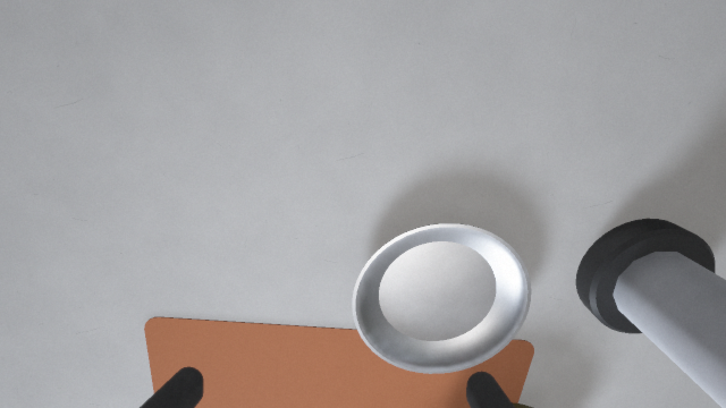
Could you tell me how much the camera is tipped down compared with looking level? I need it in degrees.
69 degrees

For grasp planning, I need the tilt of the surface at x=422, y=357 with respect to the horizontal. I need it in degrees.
35 degrees

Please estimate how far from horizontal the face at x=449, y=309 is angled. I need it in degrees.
0 degrees

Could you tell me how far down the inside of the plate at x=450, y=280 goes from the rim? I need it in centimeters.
1.4 centimeters

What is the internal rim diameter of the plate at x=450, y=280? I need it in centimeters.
12.8 centimeters

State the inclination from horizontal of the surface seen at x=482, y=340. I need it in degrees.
32 degrees

